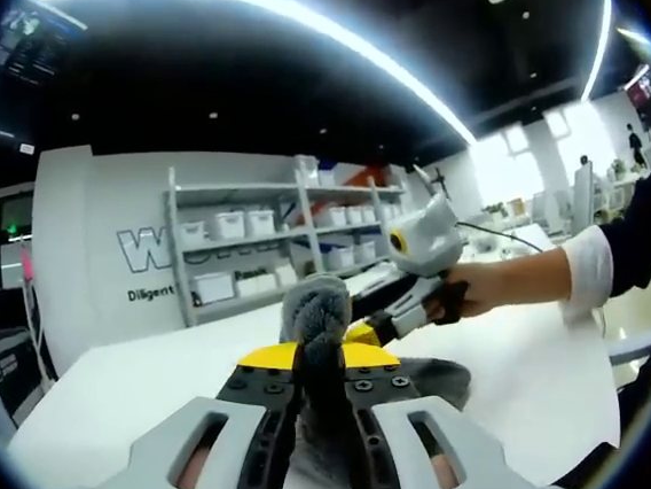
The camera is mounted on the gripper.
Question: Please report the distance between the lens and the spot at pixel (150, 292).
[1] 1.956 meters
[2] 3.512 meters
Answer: [1]

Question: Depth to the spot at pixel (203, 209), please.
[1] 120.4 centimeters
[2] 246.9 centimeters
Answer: [2]

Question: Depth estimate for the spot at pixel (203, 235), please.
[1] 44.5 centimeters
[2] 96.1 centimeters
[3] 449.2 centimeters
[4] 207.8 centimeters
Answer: [4]

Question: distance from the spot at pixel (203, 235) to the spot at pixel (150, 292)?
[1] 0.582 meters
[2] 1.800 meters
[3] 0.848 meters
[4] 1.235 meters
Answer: [3]

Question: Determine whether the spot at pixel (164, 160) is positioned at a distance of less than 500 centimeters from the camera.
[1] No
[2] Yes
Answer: [2]

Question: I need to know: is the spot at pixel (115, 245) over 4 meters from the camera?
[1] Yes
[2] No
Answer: [2]

